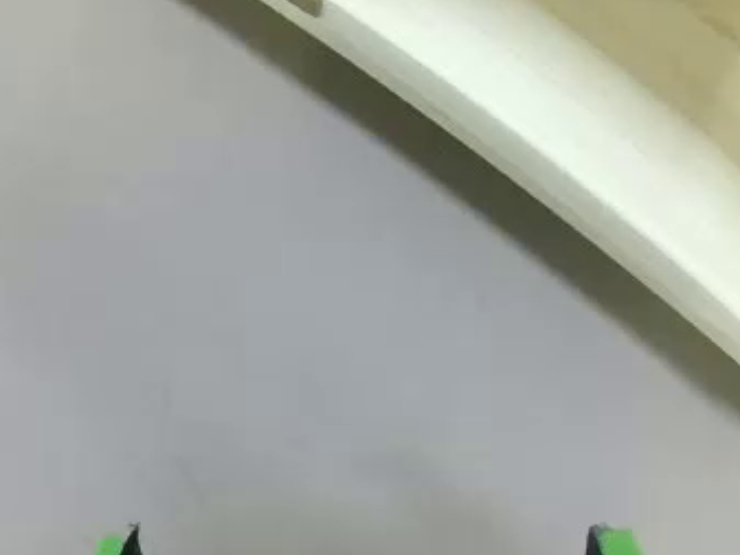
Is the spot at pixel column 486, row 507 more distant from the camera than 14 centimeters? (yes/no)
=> yes
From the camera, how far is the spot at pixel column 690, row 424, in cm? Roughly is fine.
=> 27 centimeters
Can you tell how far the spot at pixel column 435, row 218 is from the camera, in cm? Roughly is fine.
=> 27 centimeters
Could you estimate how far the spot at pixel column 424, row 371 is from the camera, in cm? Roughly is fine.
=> 26 centimeters
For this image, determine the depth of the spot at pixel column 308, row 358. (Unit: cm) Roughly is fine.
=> 26 centimeters
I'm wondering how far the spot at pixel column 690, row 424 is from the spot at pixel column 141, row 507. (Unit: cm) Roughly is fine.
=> 19 centimeters
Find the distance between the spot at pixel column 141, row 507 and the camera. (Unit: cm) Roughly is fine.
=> 24 centimeters
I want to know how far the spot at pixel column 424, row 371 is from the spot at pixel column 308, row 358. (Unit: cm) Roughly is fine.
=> 4 centimeters
